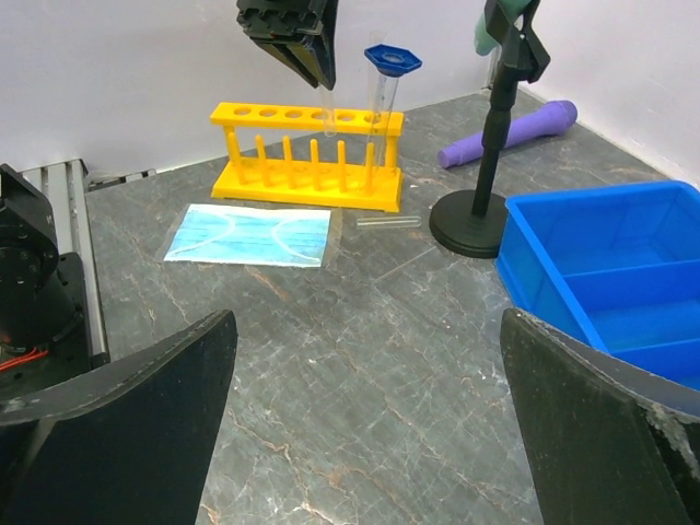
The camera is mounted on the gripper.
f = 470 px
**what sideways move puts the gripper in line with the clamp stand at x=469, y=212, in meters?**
0.114 meters right, roughly.

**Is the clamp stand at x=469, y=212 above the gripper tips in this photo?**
Yes.

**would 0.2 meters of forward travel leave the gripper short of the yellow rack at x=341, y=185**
Yes

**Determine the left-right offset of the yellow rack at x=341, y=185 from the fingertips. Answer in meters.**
That's 0.036 meters left.

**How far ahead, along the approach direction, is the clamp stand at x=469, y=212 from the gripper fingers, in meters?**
Approximately 0.311 meters.

